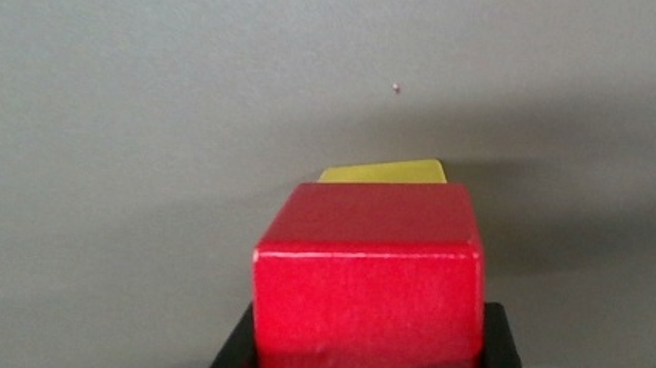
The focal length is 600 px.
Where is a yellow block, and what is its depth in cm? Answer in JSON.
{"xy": [399, 171], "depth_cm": 24.1}
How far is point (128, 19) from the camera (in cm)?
24.3
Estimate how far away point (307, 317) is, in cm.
13.4
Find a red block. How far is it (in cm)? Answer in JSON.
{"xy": [368, 270], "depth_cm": 13.2}
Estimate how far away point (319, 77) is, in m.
0.248
